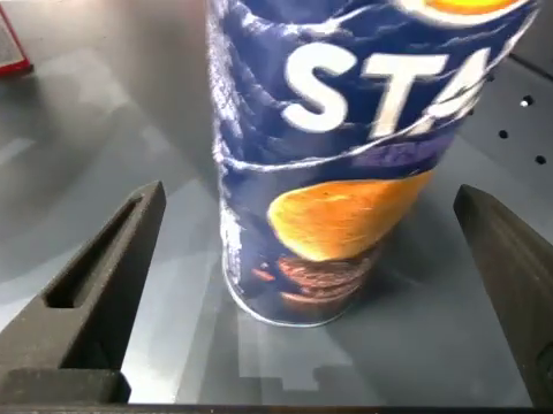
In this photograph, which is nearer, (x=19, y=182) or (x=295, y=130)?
(x=295, y=130)

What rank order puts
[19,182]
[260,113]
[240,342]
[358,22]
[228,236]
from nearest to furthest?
1. [358,22]
2. [260,113]
3. [228,236]
4. [240,342]
5. [19,182]

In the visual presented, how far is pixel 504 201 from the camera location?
0.21 meters

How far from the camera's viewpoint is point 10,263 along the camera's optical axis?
177 millimetres

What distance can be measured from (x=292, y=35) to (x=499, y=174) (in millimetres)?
207

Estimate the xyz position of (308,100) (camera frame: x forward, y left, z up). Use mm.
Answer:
(70, -6, 20)

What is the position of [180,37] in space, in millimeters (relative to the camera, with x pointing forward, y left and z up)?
(283, 72, 127)

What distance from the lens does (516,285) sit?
8.8cm

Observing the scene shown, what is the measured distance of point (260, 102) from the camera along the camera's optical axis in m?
0.07

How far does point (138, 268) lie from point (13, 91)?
0.708ft

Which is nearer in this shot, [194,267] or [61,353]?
[61,353]

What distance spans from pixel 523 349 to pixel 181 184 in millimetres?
169

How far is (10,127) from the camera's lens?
0.743 feet

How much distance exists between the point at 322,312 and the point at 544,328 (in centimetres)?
8.4

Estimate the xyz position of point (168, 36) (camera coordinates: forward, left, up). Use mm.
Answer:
(284, 81, 129)

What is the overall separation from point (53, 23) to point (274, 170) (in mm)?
295

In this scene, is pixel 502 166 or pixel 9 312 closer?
pixel 9 312

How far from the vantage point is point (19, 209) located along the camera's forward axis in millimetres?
194

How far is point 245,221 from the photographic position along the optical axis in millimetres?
110

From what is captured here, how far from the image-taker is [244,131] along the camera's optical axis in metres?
0.08

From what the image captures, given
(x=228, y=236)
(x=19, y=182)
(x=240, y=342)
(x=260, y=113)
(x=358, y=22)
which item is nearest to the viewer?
(x=358, y=22)

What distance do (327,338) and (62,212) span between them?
0.15 metres

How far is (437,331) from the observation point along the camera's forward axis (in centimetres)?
16.6
